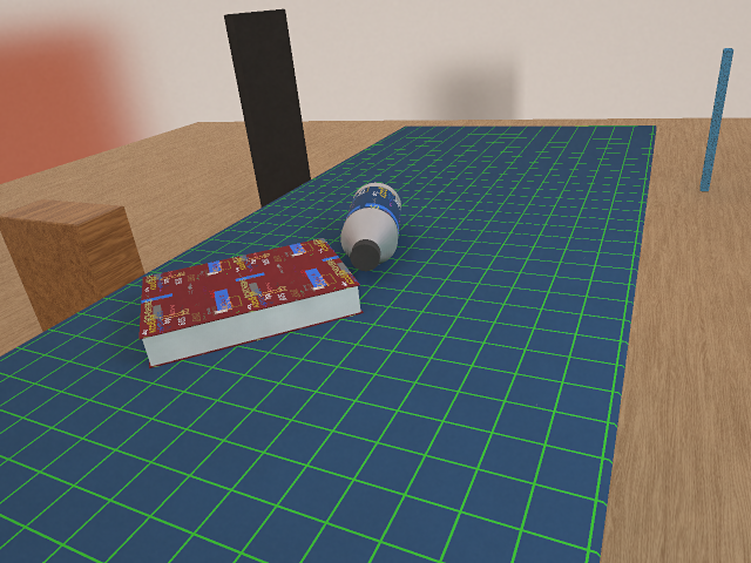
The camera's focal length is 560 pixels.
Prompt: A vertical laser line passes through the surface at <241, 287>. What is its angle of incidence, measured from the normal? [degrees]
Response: 0°

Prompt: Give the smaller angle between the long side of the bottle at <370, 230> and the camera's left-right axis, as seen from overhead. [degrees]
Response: 86°

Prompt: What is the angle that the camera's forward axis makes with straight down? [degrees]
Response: 64°

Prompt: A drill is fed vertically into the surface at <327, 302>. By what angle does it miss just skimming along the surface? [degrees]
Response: 0°

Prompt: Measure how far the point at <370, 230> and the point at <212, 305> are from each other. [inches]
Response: 7 in

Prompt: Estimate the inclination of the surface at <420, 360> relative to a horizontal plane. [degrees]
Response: 0°

